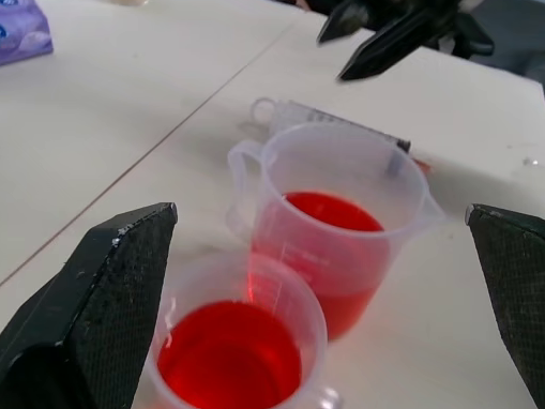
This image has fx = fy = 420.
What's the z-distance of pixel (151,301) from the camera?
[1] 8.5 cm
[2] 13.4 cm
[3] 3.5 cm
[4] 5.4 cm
1
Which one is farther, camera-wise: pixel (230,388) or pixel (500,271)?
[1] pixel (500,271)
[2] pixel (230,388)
2
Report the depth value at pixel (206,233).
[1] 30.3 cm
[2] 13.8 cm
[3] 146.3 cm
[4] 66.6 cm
1
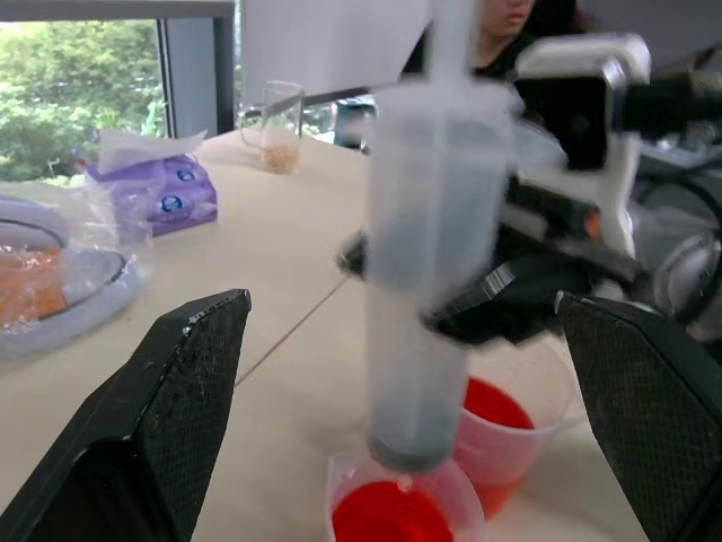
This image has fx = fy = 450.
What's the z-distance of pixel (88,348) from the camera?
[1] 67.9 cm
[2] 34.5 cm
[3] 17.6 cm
2
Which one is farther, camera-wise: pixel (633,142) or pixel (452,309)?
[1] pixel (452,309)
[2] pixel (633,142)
2
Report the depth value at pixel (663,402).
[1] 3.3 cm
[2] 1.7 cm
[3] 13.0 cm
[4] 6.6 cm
4
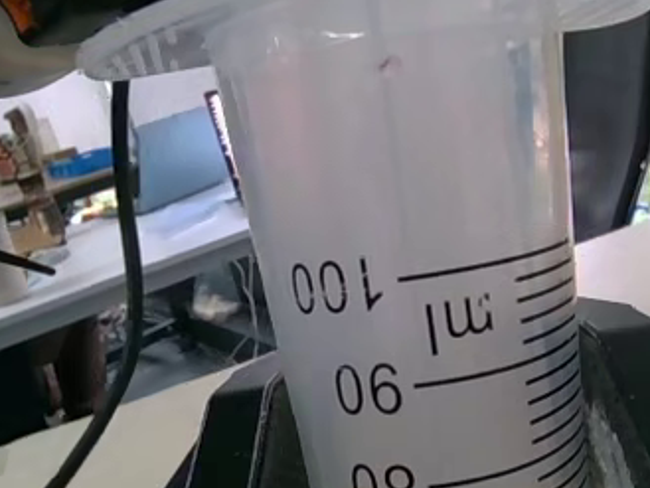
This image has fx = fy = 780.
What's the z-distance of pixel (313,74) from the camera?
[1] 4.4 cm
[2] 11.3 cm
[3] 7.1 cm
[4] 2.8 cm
3
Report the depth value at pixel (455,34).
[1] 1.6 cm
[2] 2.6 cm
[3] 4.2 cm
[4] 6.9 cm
4
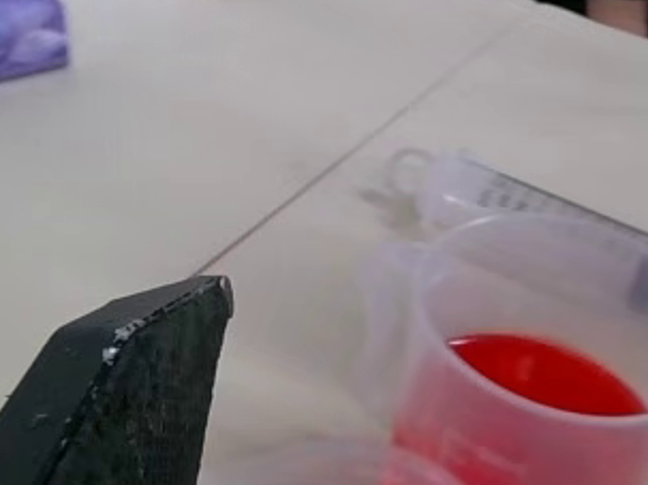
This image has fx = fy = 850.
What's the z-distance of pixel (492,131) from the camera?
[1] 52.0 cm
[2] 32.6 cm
1
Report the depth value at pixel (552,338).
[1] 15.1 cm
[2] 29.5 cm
2
